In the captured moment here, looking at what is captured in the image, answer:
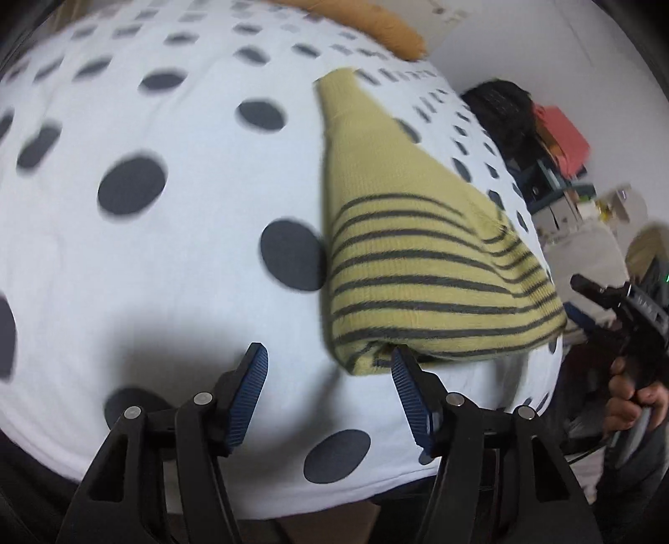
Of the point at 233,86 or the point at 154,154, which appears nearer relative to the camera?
the point at 154,154

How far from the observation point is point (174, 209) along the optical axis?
0.146m

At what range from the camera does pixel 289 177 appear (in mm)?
202

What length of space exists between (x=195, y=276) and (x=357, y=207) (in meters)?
0.126

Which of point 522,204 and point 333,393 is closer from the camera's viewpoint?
point 333,393

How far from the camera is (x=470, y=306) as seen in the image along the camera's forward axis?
16.4 centimetres

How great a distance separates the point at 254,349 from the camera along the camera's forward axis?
11.4 cm

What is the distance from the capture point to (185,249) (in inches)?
5.66

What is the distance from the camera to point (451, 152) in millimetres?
437

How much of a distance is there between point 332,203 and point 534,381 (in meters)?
0.502

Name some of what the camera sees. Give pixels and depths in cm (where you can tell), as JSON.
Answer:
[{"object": "red box", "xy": [560, 138]}, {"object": "black bag", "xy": [497, 109], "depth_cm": 109.5}]

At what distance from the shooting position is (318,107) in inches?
10.37

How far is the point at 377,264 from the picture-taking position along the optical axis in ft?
0.546

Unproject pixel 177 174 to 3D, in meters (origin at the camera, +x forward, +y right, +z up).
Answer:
(0.154, -0.111, 0.078)

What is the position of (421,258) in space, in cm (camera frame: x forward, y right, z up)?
(16.7, 6.3, 1.5)

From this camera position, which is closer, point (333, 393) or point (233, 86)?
point (333, 393)

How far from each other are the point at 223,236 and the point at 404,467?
271mm

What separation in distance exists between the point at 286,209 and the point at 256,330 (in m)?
0.094
